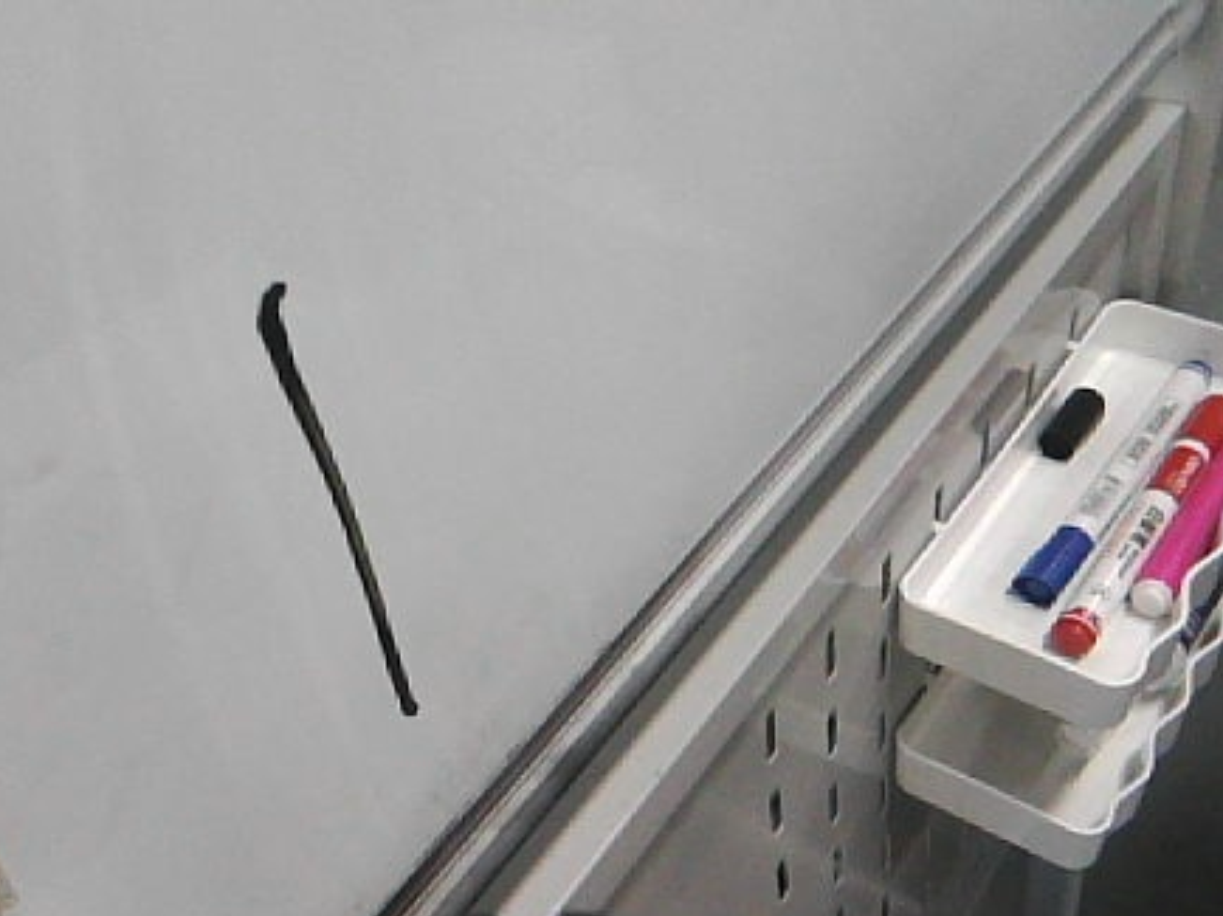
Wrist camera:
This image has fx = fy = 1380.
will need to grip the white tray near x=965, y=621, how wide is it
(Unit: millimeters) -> Approximately 90 millimeters.
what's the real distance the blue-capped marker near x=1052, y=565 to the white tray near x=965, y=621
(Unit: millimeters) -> Approximately 48 millimeters.
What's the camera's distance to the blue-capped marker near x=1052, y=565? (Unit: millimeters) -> Approximately 510 millimeters.
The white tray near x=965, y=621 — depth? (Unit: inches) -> Approximately 19.3 inches.
